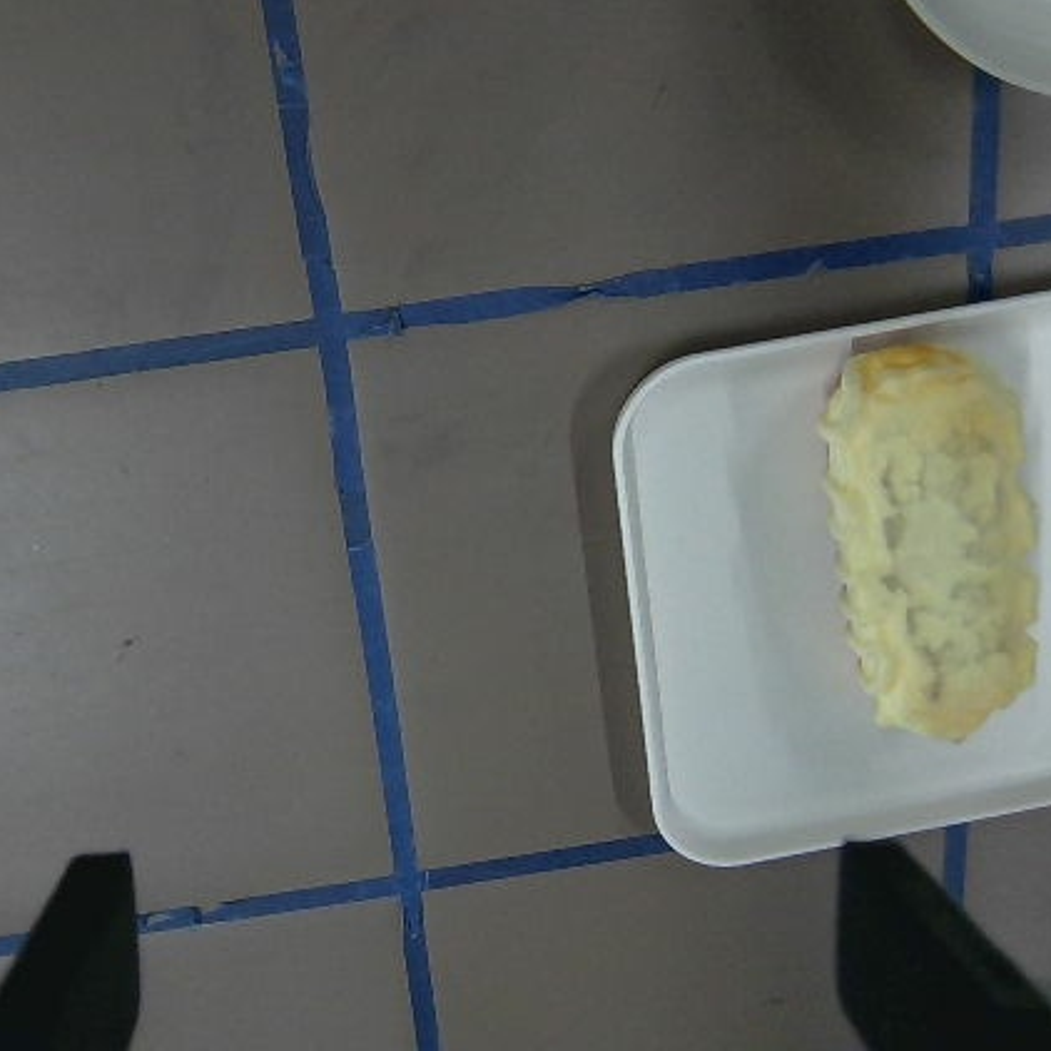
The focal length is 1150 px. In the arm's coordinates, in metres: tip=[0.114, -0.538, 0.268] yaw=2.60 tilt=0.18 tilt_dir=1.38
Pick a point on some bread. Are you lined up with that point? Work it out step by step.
Bread: pixel (932, 521)
Going straight down, the gripper lands at: (382, 424)
Offset right in the image ≈ 0.190 m
Offset up in the image ≈ -0.031 m
Image right, in the arm's axes = (cos(yaw), sin(yaw)) = (cos(2.60), sin(2.60)) = (-0.857, 0.516)
Image up, in the arm's axes = (-sin(yaw), cos(yaw)) = (-0.516, -0.857)
Move = offset right × image right + offset up × image up = 0.190 × (-0.857, 0.516) + (-0.031) × (-0.516, -0.857) = (-0.147, 0.125) m
Goal = tip + move = (0.114, -0.538) + (-0.147, 0.125) = (-0.033, -0.413) m
Length of the move = √((-0.147)² + 0.125²) = 0.193 m
Lined up (within 0.02 m)? 0.193 ≥ 0.02, so no
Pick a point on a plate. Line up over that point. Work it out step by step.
Plate: pixel (773, 763)
Going straight down, the gripper lands at: (382, 424)
Offset right in the image ≈ 0.160 m
Offset up in the image ≈ -0.152 m
Image right, in the arm's axes = (cos(yaw), sin(yaw)) = (cos(2.60), sin(2.60)) = (-0.857, 0.516)
Image up, in the arm's axes = (-sin(yaw), cos(yaw)) = (-0.516, -0.857)
Move = offset right × image right + offset up × image up = 0.160 × (-0.857, 0.516) + (-0.152) × (-0.516, -0.857) = (-0.059, 0.213) m
Goal = tip + move = (0.114, -0.538) + (-0.059, 0.213) = (0.055, -0.325) m
Length of the move = √((-0.059)² + 0.213²) = 0.221 m
Lined up to begin with (within 0.02 m)? 0.221 ≥ 0.02, so no
